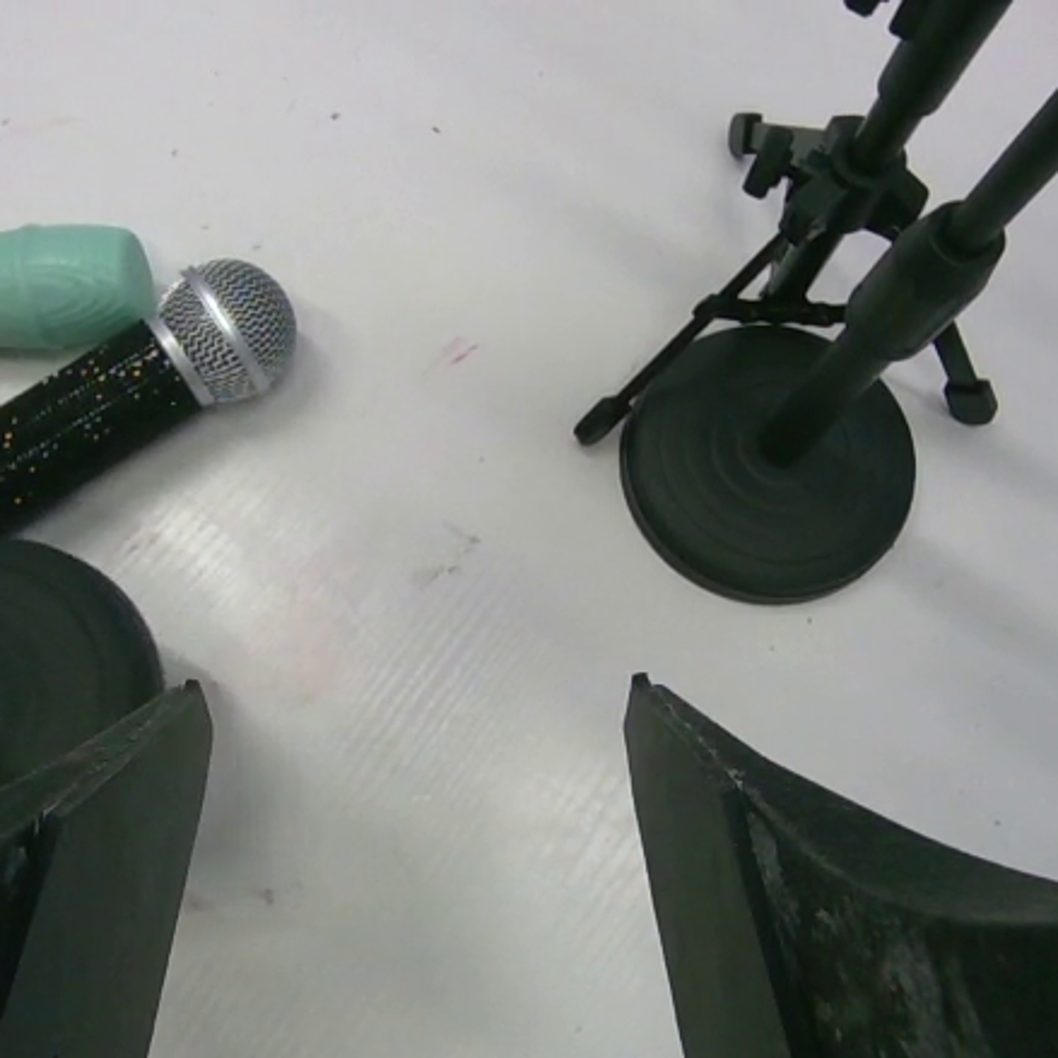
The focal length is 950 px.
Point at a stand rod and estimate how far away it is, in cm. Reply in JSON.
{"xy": [986, 206], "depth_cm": 20.7}
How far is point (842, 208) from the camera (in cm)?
28.9
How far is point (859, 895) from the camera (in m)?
0.069
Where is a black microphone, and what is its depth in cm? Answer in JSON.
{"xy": [220, 338], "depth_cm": 32.9}
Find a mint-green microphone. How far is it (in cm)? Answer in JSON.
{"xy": [39, 287], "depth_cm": 33.9}
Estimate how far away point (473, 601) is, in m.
0.352
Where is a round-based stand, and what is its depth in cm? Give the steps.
Location: (762, 531)
Opposite edges: (656, 381), (880, 556)
Span in the image = sqrt((880 - 656)**2 + (556 - 381)**2) = 284 px
Real span ~ 10.4 cm
Depth = focal length * real span / span in the image = 950 * 10.4 / 284 = 34.8 cm
